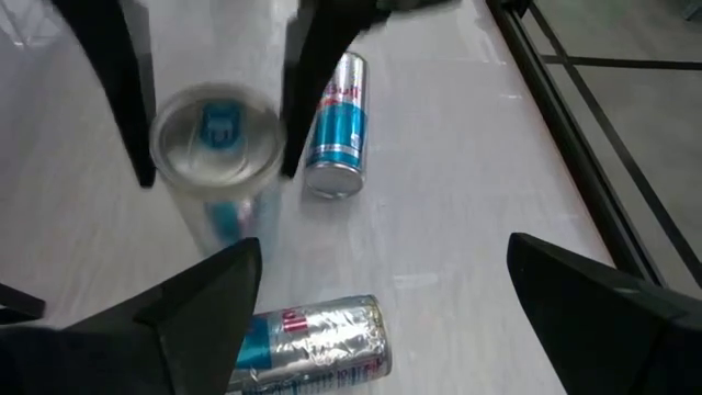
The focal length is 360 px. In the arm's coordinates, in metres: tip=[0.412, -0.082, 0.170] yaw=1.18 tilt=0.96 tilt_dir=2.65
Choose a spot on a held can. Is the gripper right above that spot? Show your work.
Held can: at (217, 148)
Where the gripper would land: (340, 342)
Offset right in the picture ~ -0.060 m
Offset up in the picture ~ 0.044 m
Picture right, in the arm's axes = (cos(yaw), sin(yaw)) = (cos(1.18), sin(1.18)) = (0.381, 0.925)
Picture up, in the arm's axes = (-sin(yaw), cos(yaw)) = (-0.925, 0.381)
Move = offset right * picture right + offset up * picture up = -0.060 * (0.381, 0.925) + 0.044 * (-0.925, 0.381) = (-0.064, -0.039) m
Goal = tip + move = (0.412, -0.082) + (-0.064, -0.039) = (0.348, -0.121) m
Distance to move = sqrt((-0.064)**2 + (-0.039)**2) = 0.075 m
Lined up (within 0.02 m)? 0.075 >= 0.02, so no
